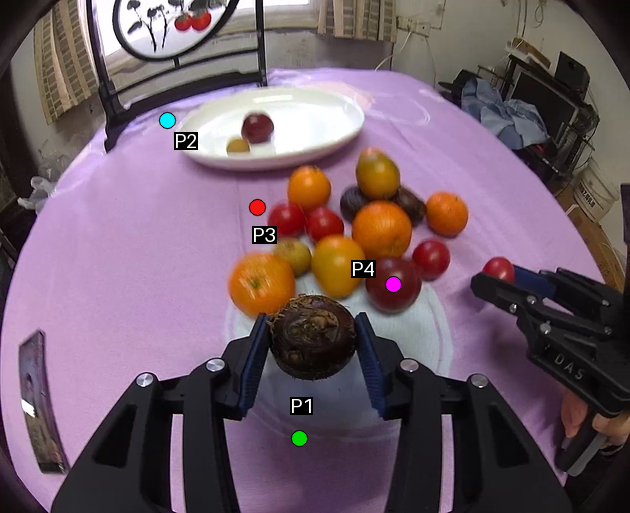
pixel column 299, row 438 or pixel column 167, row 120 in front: pixel column 299, row 438
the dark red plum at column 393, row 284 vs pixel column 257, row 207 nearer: dark red plum at column 393, row 284
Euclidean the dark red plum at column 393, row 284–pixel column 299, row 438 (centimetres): 11
